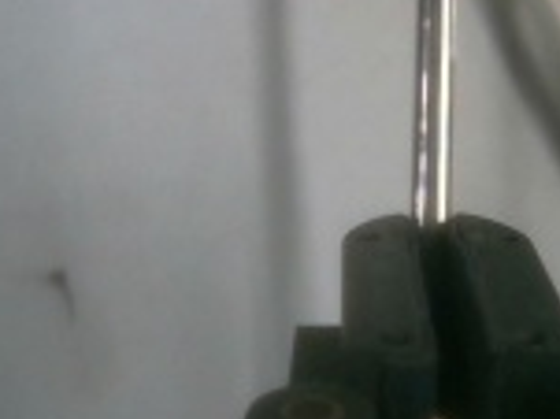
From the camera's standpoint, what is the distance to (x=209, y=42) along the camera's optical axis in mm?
149

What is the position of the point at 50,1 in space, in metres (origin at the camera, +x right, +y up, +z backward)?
(-0.040, 0.037, -0.147)

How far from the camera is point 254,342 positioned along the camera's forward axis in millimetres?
152

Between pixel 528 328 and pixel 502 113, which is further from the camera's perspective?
pixel 502 113

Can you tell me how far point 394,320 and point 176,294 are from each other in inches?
3.26

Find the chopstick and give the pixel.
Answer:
[432, 5]

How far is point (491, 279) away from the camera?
77 mm

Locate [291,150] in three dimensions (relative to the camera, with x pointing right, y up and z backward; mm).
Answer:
(2, 11, -151)

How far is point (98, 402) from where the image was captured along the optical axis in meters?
0.150

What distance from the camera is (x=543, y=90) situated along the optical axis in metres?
0.153

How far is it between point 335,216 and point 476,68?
3.9 cm

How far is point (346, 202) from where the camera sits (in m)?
0.152

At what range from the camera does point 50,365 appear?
150 millimetres

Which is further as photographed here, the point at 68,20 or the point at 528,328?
the point at 68,20

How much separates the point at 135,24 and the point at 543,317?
0.332 feet

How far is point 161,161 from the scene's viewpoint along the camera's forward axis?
0.491ft

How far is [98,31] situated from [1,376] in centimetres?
6.4
